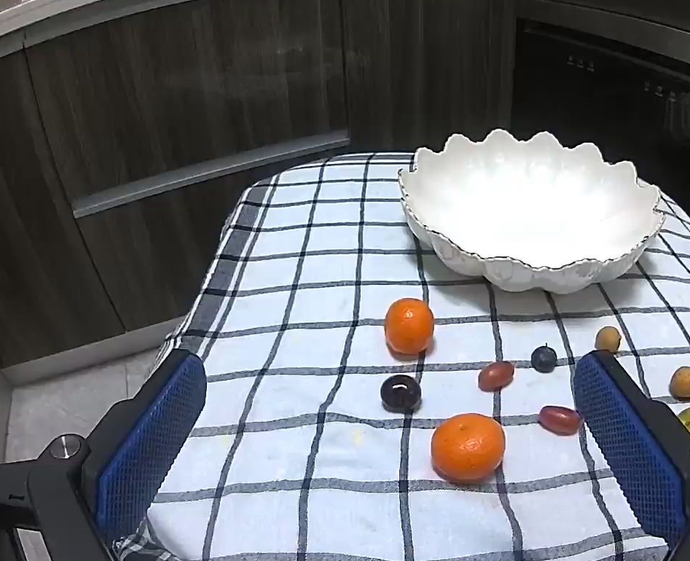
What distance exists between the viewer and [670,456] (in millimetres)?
61

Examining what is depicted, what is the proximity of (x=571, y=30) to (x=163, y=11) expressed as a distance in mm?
762

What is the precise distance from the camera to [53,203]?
0.726 meters

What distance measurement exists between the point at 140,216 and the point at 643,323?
0.844 m

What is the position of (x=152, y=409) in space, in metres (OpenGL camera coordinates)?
(-0.041, -0.028, -0.087)

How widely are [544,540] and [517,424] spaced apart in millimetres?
93

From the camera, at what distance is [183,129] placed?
76.0 centimetres

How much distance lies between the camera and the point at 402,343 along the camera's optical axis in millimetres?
342

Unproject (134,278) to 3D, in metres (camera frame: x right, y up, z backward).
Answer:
(-0.453, -0.007, -0.890)

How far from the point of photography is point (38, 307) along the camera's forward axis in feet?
2.716

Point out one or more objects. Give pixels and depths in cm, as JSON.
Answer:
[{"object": "white scalloped bowl", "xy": [530, 211], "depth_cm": 49.6}, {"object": "dark plum", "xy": [401, 393], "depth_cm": 30.7}, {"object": "bench", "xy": [323, 517], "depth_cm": 25.3}]

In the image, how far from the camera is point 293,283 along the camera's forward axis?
1.440 ft

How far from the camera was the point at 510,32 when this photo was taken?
842 millimetres

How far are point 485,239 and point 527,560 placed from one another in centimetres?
33.3

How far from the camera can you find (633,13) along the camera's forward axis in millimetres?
540

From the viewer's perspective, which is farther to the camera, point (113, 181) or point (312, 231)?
point (113, 181)

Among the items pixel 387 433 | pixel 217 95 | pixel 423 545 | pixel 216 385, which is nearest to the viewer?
pixel 423 545
